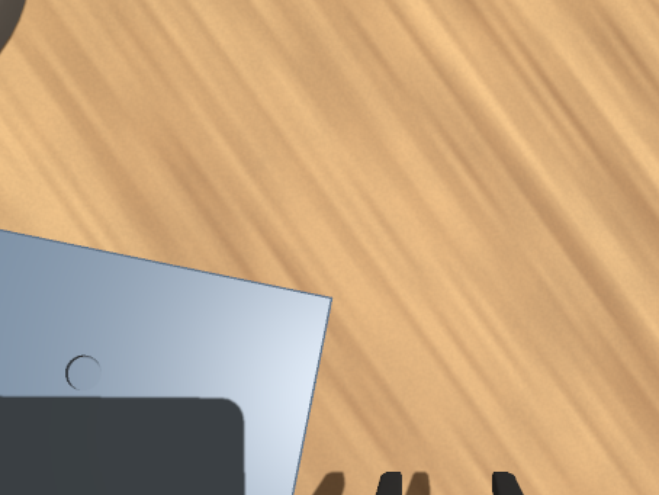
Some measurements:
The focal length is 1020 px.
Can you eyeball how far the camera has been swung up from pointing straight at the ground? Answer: ~11°.
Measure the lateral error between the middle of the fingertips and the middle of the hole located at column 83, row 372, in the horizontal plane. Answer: ~3 in.
